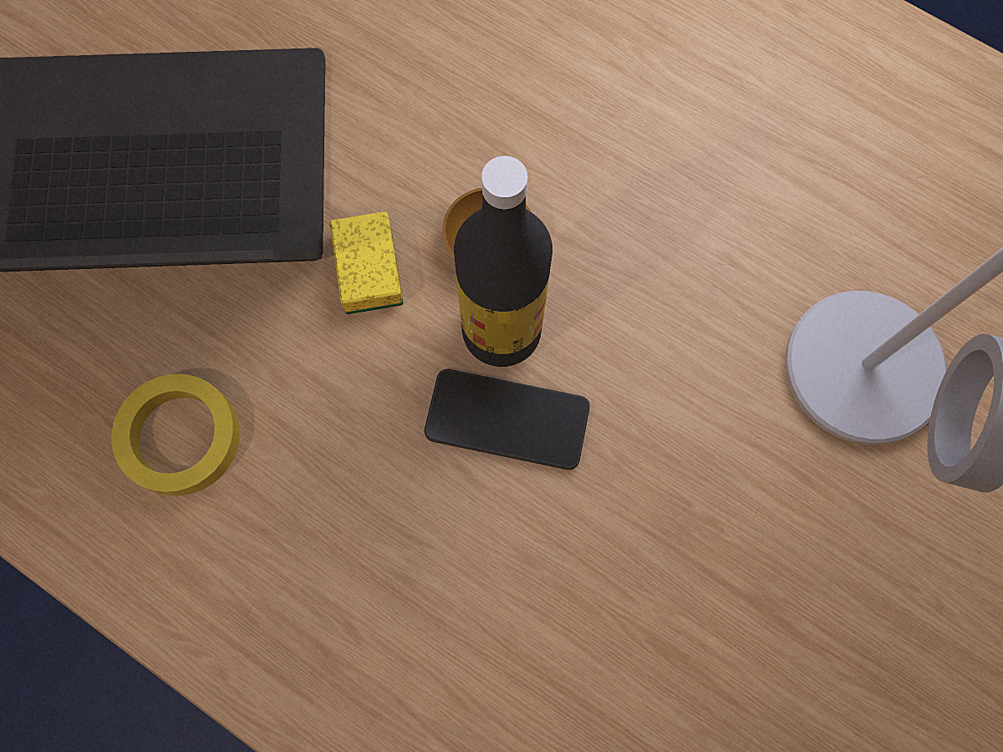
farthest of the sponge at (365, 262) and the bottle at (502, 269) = the sponge
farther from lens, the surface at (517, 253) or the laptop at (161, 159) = the laptop at (161, 159)
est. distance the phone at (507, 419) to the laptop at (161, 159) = 0.43m
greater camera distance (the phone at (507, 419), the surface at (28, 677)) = the surface at (28, 677)
